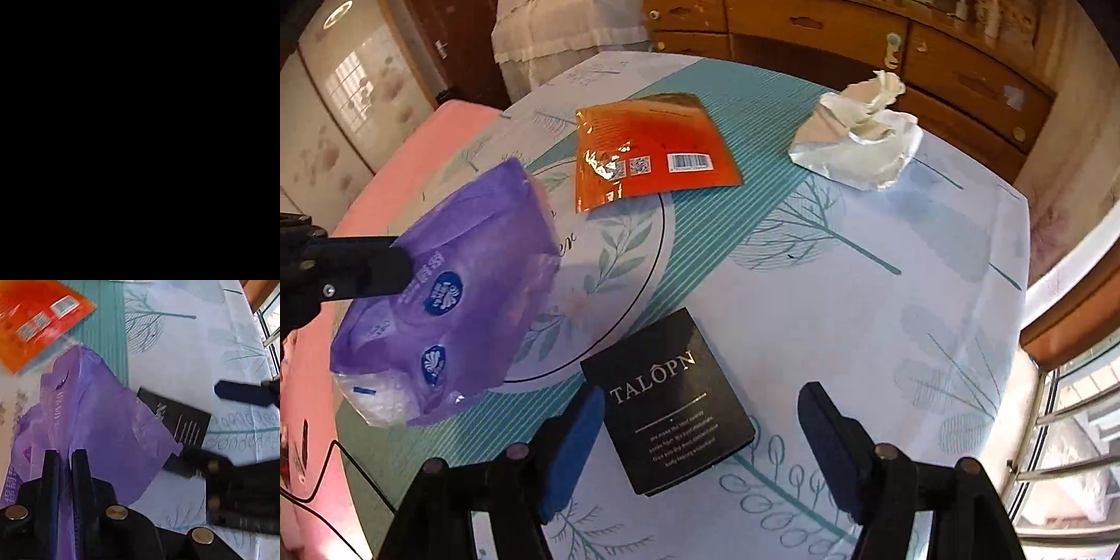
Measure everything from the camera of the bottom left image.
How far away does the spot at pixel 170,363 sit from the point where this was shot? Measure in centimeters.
Its depth is about 26.7 cm.
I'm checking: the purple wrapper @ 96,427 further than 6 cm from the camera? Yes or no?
yes
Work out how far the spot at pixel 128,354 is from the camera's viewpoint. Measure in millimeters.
Maybe 256 mm.
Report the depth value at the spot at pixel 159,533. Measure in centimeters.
About 8.1 cm.
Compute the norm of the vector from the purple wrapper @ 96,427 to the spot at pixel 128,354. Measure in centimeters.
Approximately 14.3 cm.
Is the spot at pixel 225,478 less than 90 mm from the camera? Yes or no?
no
